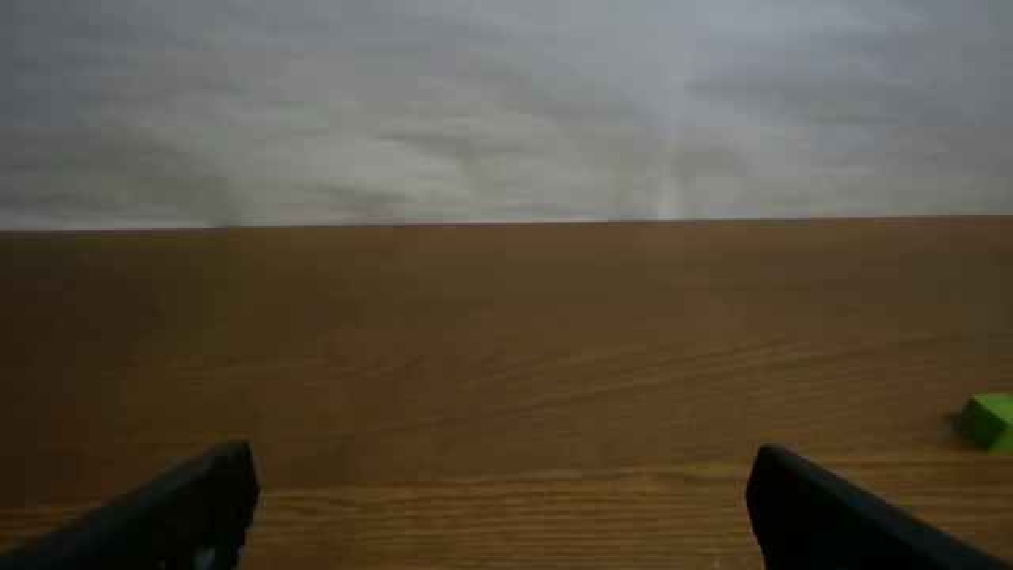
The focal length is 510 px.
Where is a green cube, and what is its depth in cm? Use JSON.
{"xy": [986, 418], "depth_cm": 33.1}
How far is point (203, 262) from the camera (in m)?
0.556
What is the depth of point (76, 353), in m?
0.412
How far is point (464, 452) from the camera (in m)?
0.327
